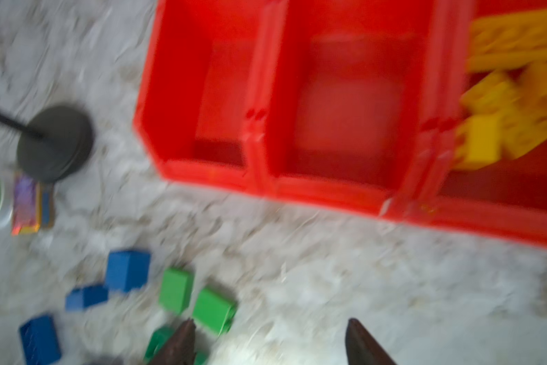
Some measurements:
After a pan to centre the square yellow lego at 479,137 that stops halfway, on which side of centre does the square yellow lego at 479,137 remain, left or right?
Right.

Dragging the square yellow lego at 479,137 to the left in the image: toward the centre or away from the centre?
Toward the centre.

